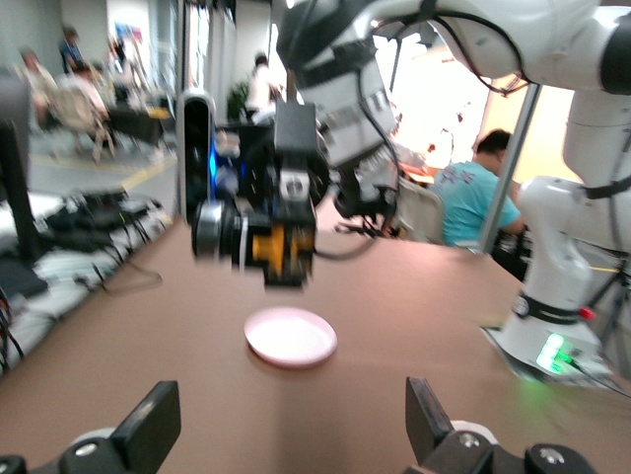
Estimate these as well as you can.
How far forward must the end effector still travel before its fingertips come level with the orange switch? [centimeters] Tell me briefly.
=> Still 18.7 centimeters.
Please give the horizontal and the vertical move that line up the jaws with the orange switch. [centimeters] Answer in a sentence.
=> Shift it 4.3 centimeters left and 4.1 centimeters up.
